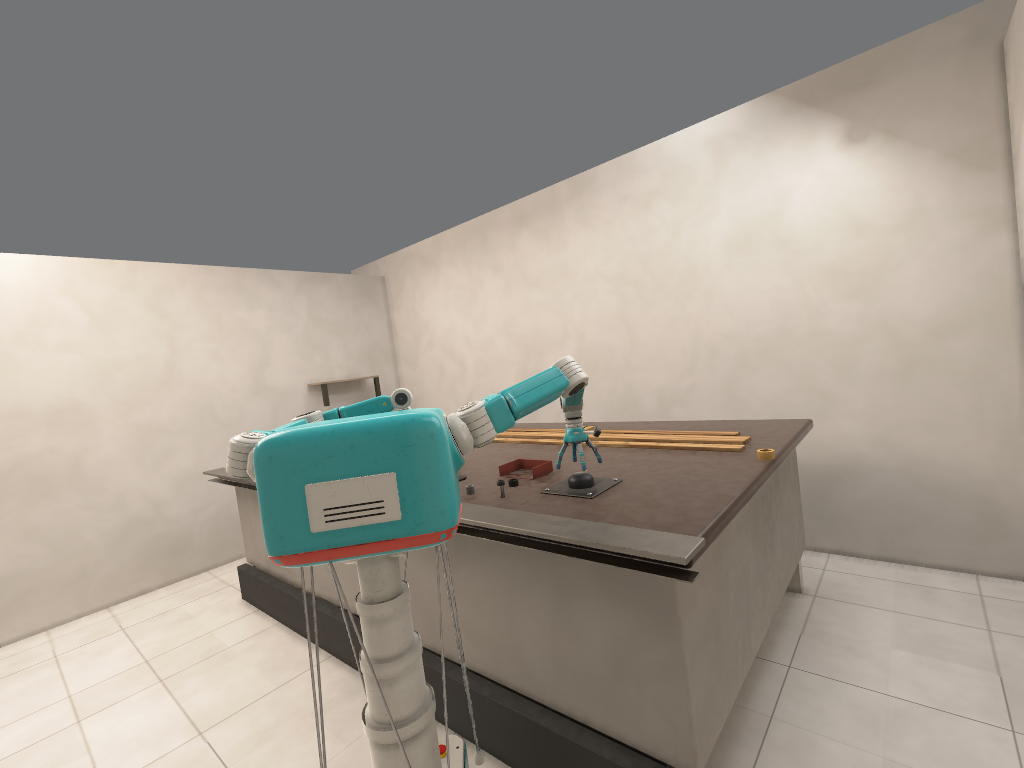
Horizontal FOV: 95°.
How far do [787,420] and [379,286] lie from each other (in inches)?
159.48

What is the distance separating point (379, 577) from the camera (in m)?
1.083

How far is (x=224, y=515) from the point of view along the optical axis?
377.1 centimetres

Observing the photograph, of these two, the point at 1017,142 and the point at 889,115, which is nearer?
the point at 1017,142

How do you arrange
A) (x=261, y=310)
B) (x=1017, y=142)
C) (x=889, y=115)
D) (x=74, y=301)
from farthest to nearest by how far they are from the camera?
(x=261, y=310) > (x=74, y=301) > (x=889, y=115) > (x=1017, y=142)

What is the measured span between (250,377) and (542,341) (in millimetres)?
2491

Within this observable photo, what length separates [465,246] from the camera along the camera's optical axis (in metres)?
4.227

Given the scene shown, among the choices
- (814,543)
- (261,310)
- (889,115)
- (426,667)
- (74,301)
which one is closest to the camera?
(426,667)

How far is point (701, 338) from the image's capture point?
298.3 centimetres

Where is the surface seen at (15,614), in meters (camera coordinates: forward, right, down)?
(2.885, -3.052, 1.417)

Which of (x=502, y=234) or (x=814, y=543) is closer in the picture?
(x=814, y=543)

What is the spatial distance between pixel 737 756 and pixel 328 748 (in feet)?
4.616

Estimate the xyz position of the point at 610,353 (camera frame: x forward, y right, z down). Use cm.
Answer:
(341.3, 71.6, -22.2)

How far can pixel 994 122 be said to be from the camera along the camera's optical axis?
6.759 feet

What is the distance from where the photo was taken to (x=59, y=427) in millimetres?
3086

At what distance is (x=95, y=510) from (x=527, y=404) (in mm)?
3588

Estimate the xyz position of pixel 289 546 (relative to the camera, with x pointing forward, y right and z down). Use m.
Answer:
(0.990, -0.469, 0.343)

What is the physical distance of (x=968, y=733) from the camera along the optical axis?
4.737 ft

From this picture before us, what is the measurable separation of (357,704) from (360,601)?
1192 mm

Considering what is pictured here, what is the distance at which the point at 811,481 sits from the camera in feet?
8.799

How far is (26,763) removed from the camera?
1.837 metres

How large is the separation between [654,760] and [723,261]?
8.290ft

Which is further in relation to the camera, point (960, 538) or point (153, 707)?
point (960, 538)
